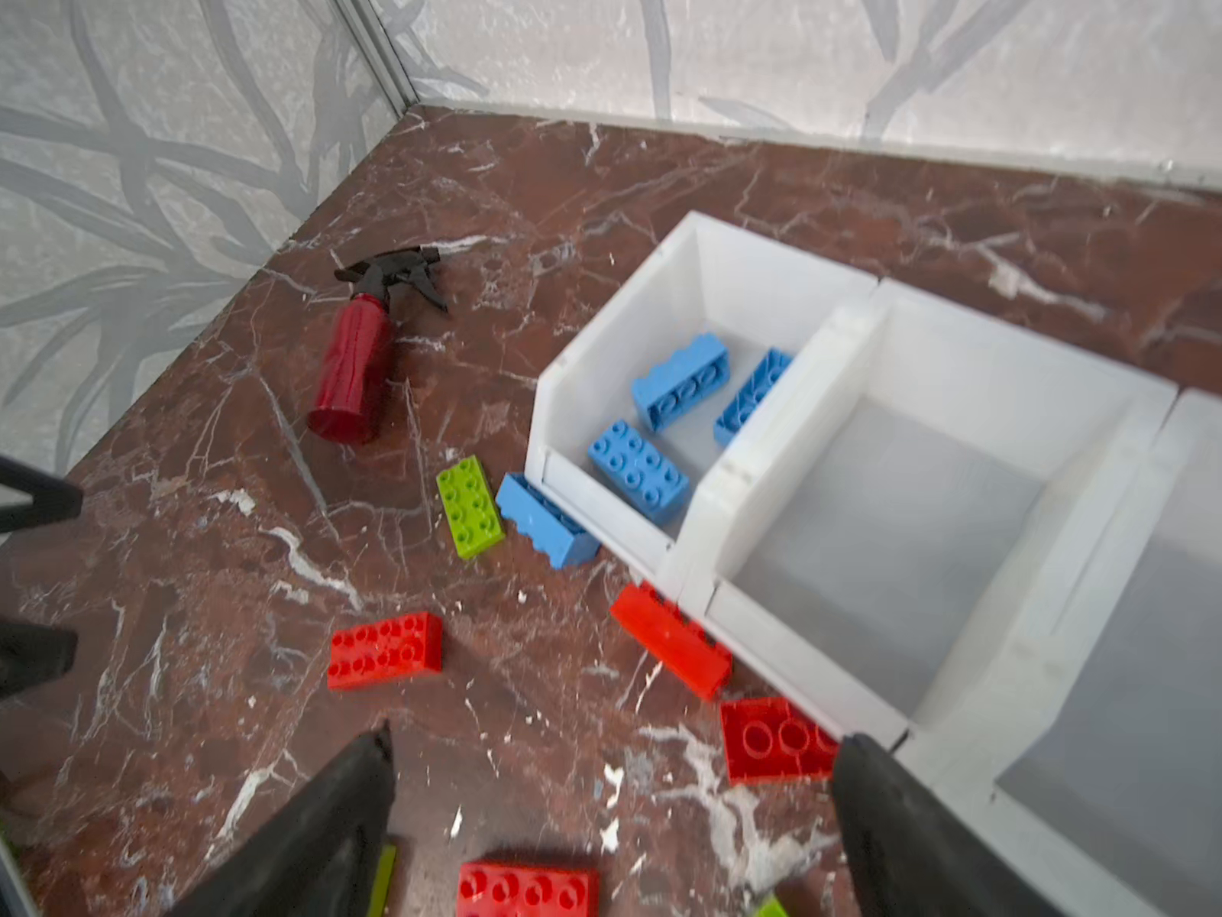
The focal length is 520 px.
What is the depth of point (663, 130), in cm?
51.1
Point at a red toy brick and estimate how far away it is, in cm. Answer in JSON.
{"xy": [776, 738], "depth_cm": 23.7}
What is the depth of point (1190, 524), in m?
0.230
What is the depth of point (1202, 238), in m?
0.313
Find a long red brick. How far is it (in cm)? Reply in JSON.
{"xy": [669, 639], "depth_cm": 25.5}
